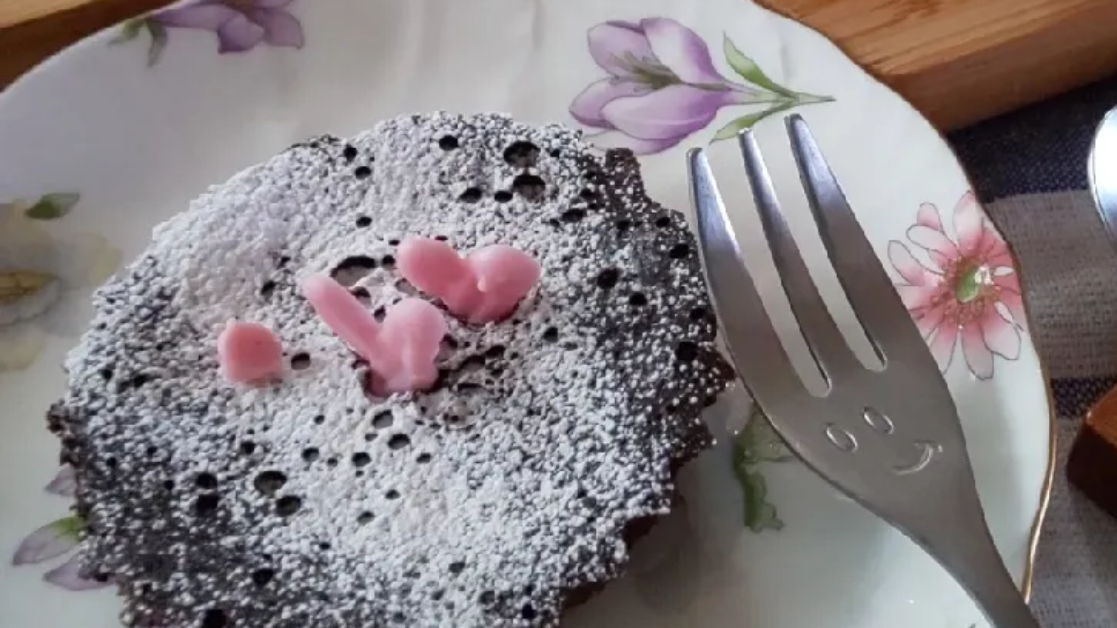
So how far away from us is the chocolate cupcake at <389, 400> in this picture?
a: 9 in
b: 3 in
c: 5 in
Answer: a
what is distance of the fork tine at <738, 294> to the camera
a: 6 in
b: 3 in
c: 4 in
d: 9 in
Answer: d
